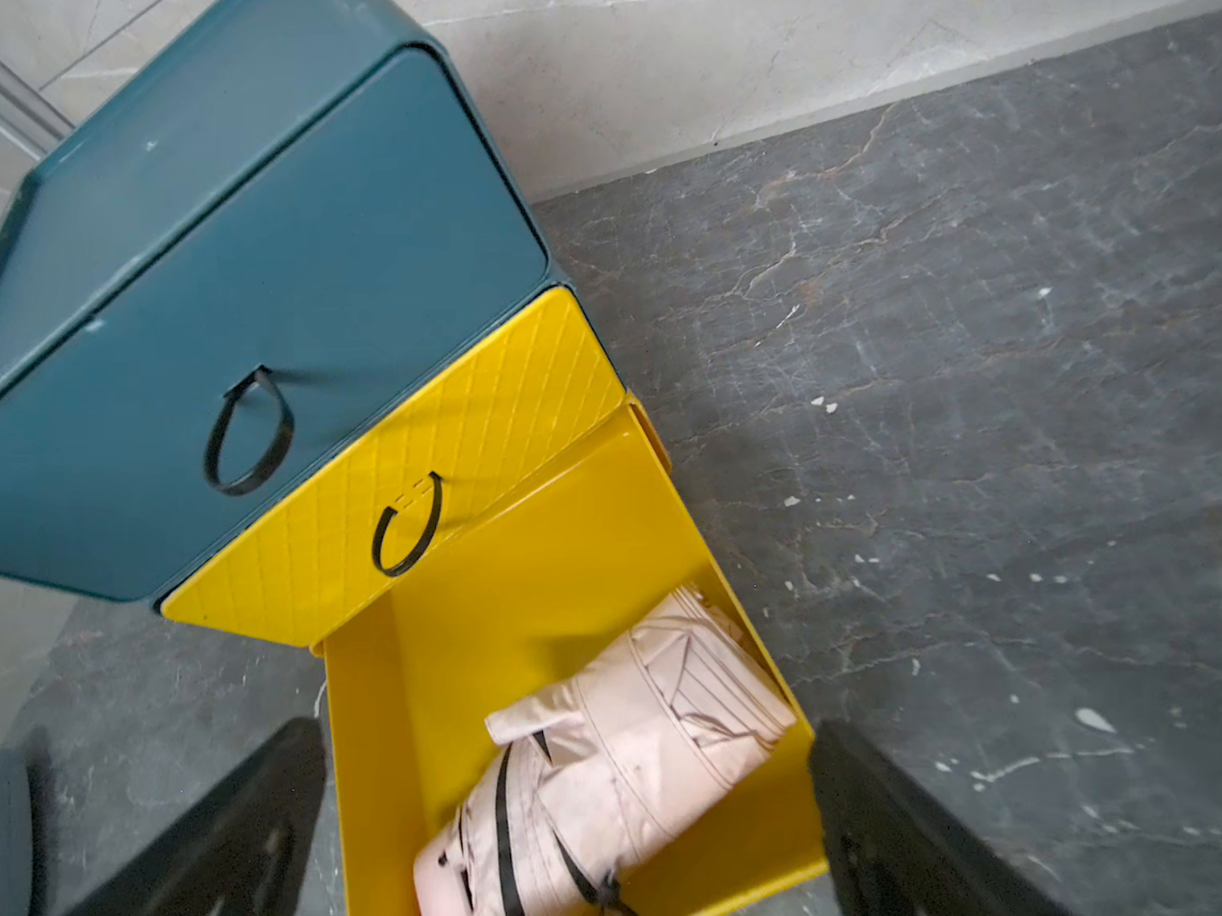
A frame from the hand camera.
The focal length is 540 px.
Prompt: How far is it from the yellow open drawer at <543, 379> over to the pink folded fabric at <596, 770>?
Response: 136 millimeters

